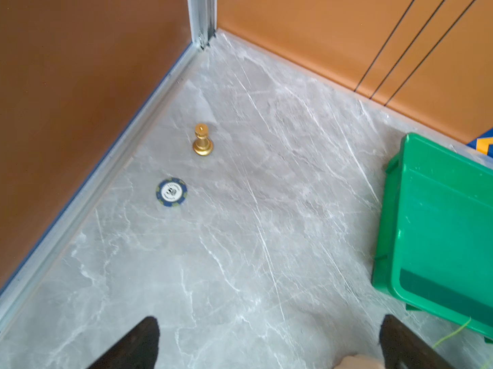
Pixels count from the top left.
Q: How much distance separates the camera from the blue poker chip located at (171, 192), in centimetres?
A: 31.5
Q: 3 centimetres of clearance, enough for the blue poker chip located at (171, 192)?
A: no
